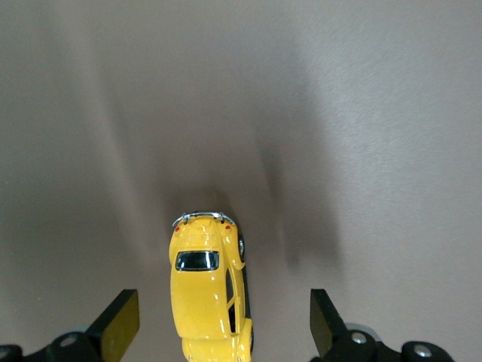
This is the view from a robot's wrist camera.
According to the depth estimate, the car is 16.8 centimeters from the camera.
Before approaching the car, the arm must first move 0.9 centimeters to the left and 0.4 centimeters down.
